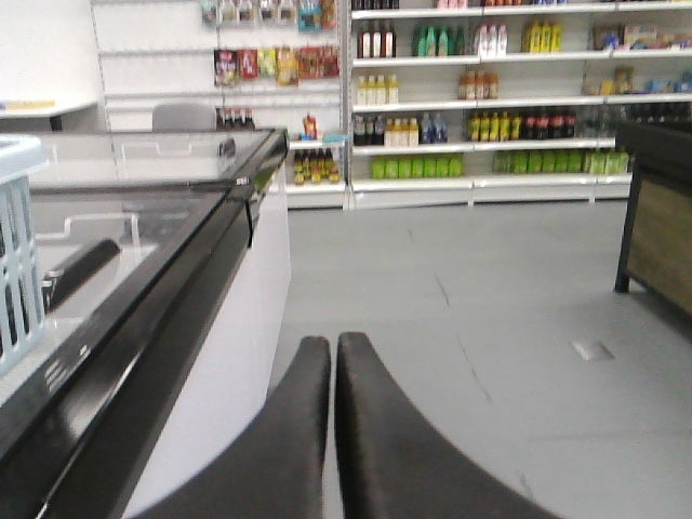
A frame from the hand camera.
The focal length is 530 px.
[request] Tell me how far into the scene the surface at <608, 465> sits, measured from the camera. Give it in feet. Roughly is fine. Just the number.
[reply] 5
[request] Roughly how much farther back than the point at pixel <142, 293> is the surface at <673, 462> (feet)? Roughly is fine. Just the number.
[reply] 3
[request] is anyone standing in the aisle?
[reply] No, nobody there.
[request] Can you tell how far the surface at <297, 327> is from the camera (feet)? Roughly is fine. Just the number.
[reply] 7
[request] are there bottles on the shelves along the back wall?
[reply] Yes, the back shelves hold rows of bottles in several colors.
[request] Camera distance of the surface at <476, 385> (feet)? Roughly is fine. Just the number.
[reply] 6
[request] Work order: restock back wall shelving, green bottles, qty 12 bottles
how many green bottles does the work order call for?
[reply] The work order calls for 12 bottles.
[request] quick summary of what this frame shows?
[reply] A store-like room with a gray floor, a long white counter with dark edging on the left, stocked white shelves at the back, and the dark gripper at the bottom.
